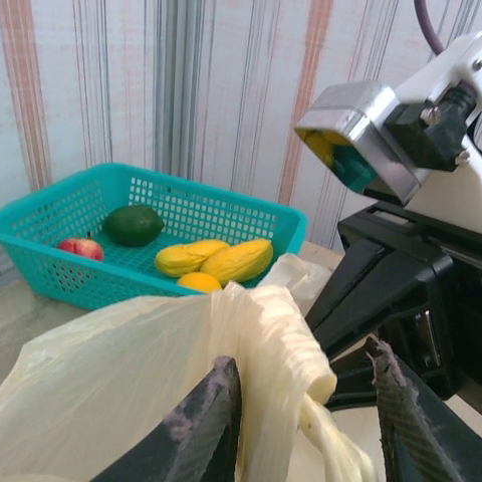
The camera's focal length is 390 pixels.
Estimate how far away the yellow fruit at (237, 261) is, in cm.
58.0
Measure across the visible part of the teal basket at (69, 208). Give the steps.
True span: about 37.0 cm
Edges: (6, 250), (290, 207)
Span in pixels = sqrt((290 - 6)^2 + (250 - 207)^2) = 287 px
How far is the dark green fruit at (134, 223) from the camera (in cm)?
59.3
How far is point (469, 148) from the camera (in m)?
0.127
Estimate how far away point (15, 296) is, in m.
0.490
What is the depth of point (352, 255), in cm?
17.3
